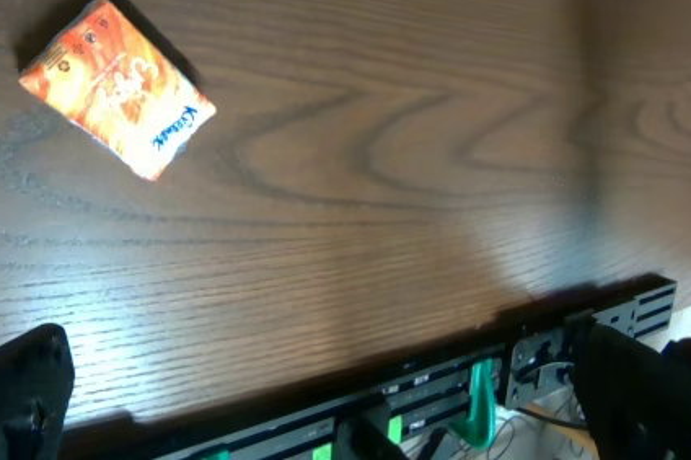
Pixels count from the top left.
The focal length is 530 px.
For the orange box, is its width over 90 millimetres? Answer yes or no. no
In the real world, how long is the orange box? (in mm) Leave out the unit. 72
